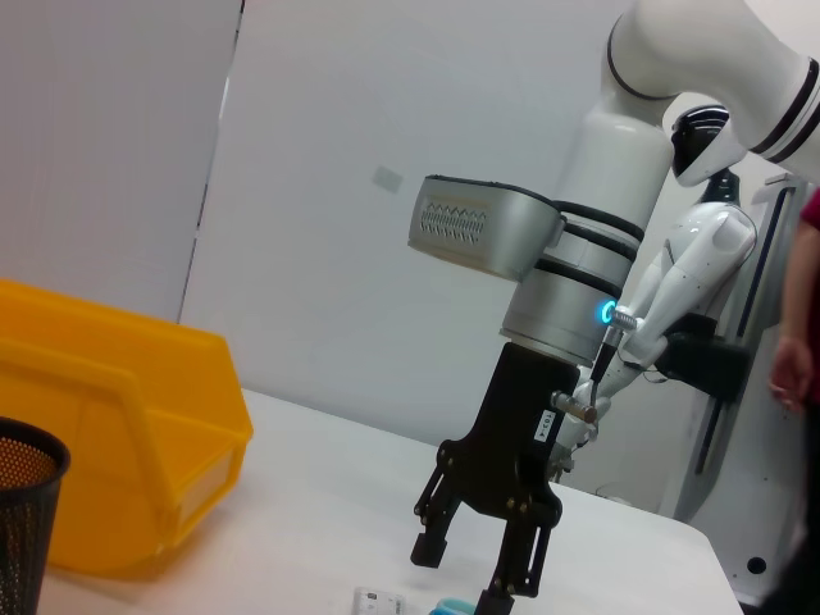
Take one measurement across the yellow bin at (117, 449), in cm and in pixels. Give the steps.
True size ~ 17.5 cm
Edges: (69, 572), (137, 315)
Apparent size = sqrt((137 - 69)**2 + (572 - 315)**2) = 266 px
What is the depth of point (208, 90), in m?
0.85
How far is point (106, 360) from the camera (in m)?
0.54
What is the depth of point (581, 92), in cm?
80.9
